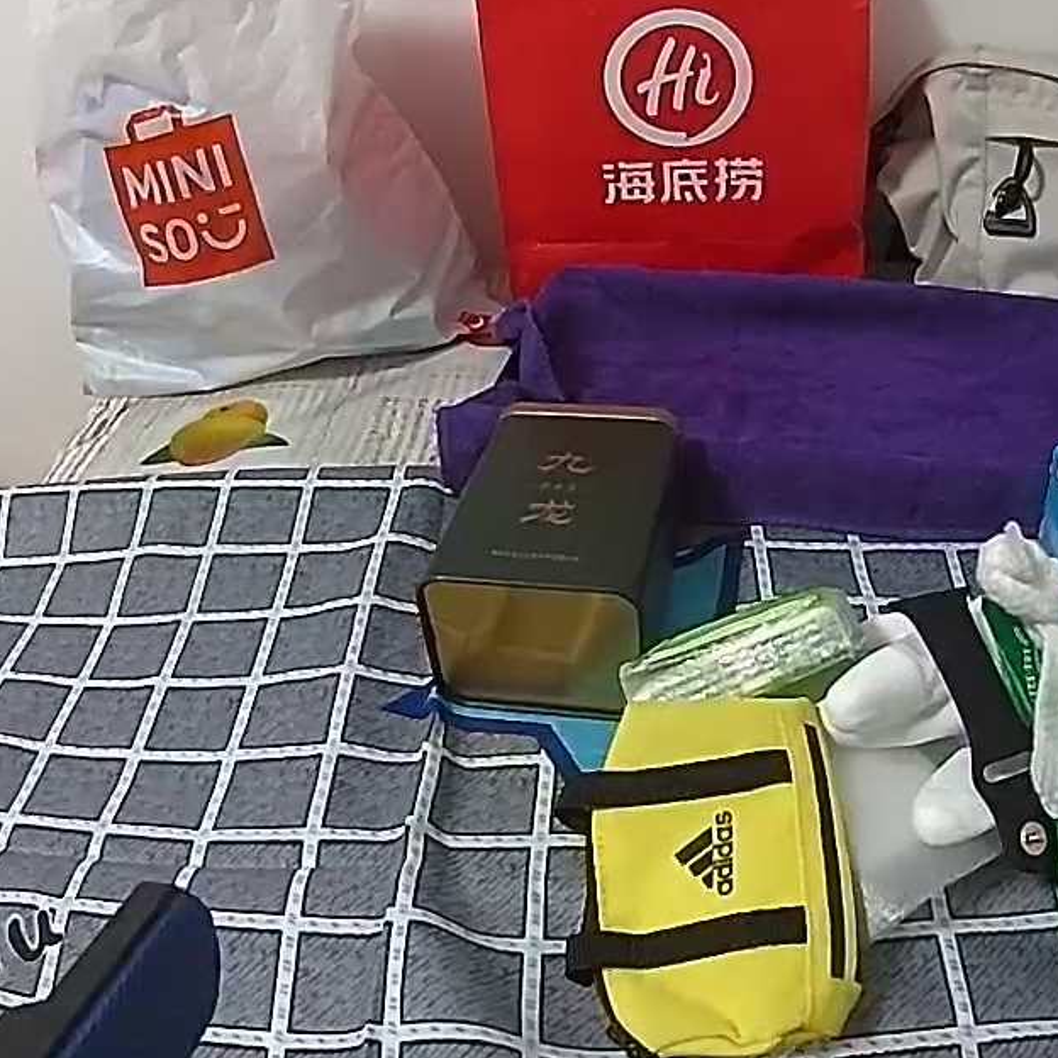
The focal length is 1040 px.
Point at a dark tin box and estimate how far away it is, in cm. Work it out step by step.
Location: (550, 550)
Edges: (438, 544), (662, 570)
Span in the image = √((662 − 438)² + (570 − 544)²) = 226 px
Real span ≈ 8.1 cm
Distance = focal length × real span ÷ span in the image = 1040 × 8.1 ÷ 226 = 37.3 cm
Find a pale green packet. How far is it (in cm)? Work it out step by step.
Location: (745, 651)
Edges: (628, 666), (863, 638)
Span in the image = √((863 − 628)² + (666 − 638)²) = 237 px
Real span ≈ 7.5 cm
Distance = focal length × real span ÷ span in the image = 1040 × 7.5 ÷ 237 = 32.9 cm
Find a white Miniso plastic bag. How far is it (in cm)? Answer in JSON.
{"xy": [199, 97], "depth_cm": 45.7}
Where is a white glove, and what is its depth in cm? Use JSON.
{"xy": [899, 702], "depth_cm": 29.7}
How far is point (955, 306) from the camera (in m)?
0.596
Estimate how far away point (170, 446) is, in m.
0.542
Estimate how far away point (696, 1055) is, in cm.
25.5
